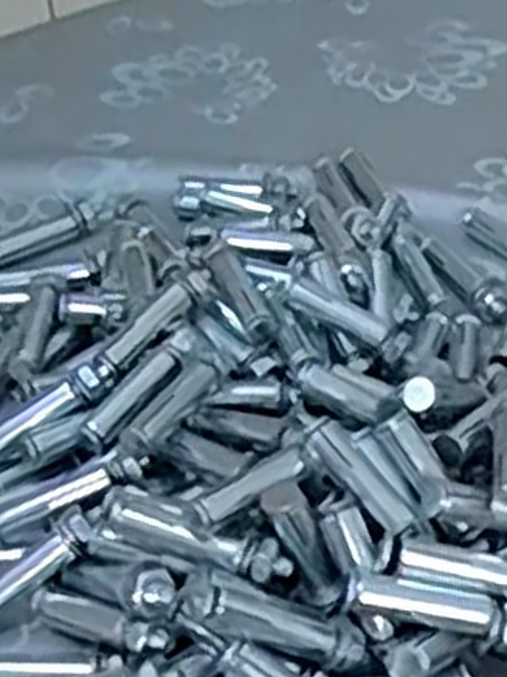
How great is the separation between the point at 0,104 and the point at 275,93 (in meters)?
0.15

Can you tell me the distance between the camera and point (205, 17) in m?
0.70

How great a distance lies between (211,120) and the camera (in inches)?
24.52

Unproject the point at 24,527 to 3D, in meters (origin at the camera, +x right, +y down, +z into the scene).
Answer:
(-0.074, 0.061, 0.386)

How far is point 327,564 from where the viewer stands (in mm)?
359

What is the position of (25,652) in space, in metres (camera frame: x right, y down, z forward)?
(-0.070, 0.098, 0.370)

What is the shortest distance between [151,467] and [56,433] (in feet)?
0.12

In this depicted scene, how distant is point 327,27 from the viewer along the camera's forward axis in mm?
691

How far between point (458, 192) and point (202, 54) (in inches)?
7.65

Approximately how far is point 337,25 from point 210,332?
1.019ft

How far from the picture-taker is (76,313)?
47.3 centimetres

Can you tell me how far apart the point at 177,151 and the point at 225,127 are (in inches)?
1.40

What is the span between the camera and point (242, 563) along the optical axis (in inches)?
13.54

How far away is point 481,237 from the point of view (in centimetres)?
51.9

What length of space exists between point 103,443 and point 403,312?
13.7 centimetres

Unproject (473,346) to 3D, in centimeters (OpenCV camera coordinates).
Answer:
(8.6, 0.3, 45.8)

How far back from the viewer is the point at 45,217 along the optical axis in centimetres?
55.0

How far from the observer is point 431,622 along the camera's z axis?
0.33 meters
